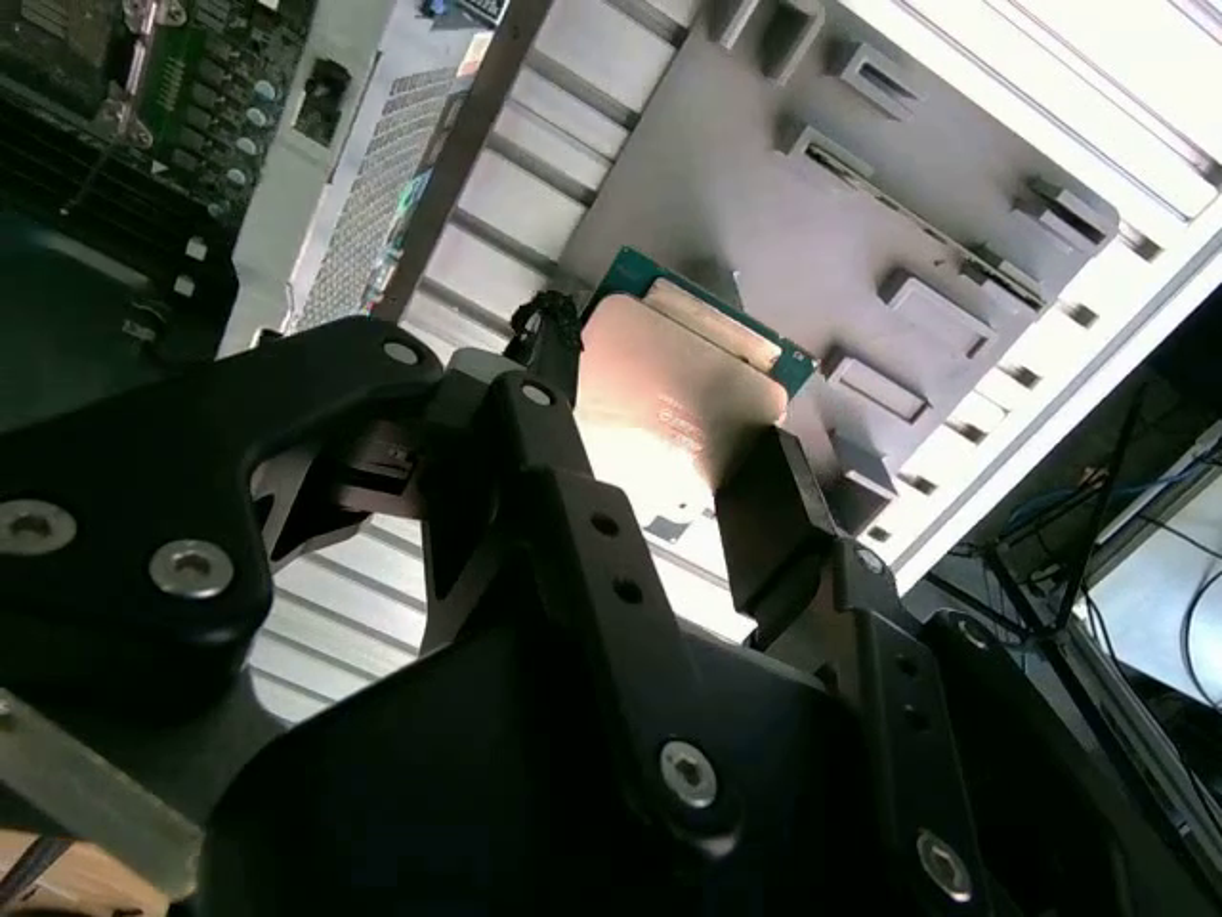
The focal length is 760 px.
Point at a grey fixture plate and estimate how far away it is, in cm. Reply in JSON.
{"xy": [711, 186], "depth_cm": 35.0}
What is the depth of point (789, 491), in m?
0.14
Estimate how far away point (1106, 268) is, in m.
0.37
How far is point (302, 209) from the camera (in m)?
0.20
